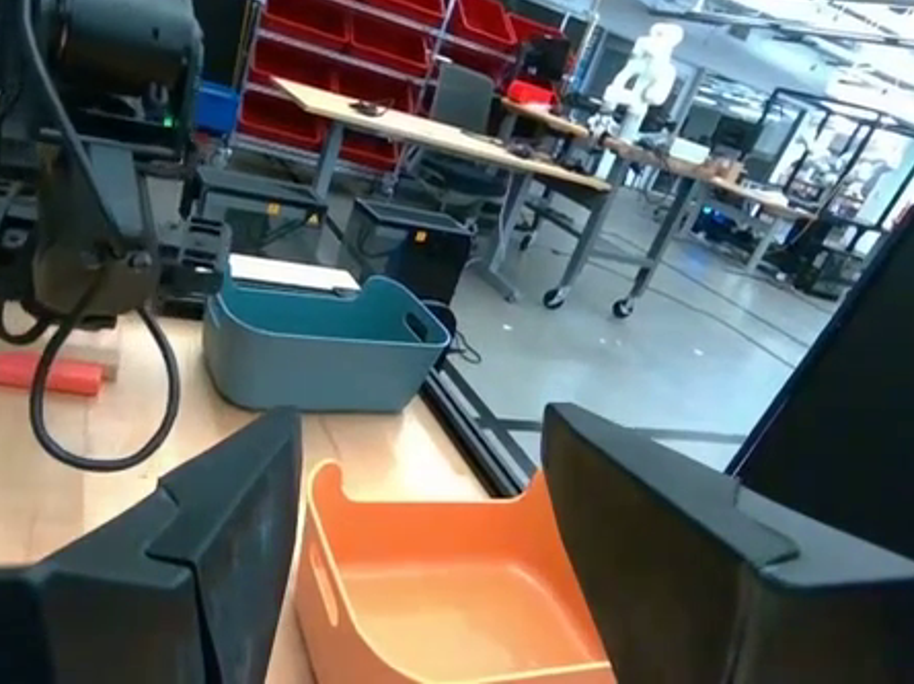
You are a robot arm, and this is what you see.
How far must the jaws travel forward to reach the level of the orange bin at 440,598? 22.4 cm or so.
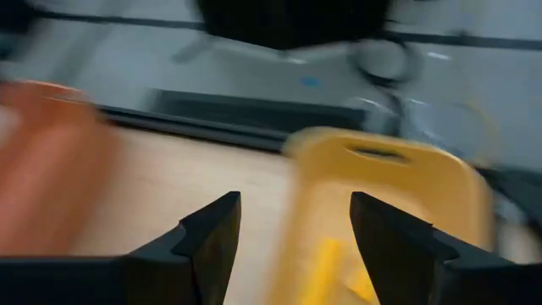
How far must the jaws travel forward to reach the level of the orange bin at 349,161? 13.6 cm or so.
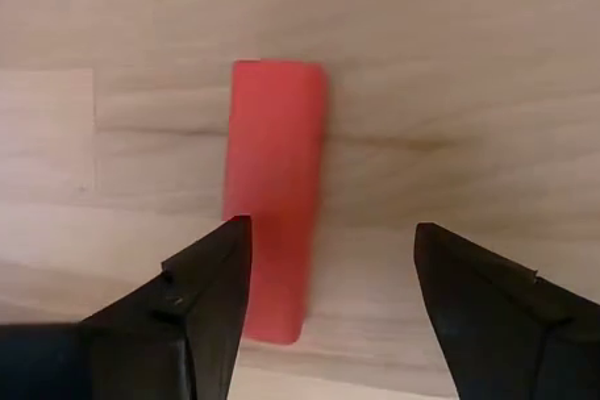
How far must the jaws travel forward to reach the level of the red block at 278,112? 1.6 cm or so.
